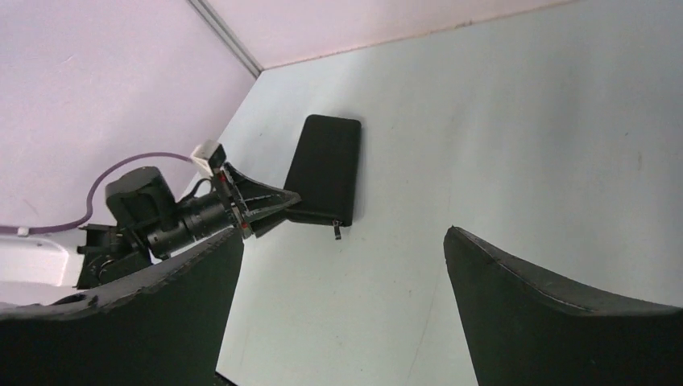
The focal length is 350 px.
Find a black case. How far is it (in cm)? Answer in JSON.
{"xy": [323, 169], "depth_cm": 58.9}
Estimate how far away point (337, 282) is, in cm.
48.0
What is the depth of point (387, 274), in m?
0.447
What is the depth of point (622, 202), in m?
0.355
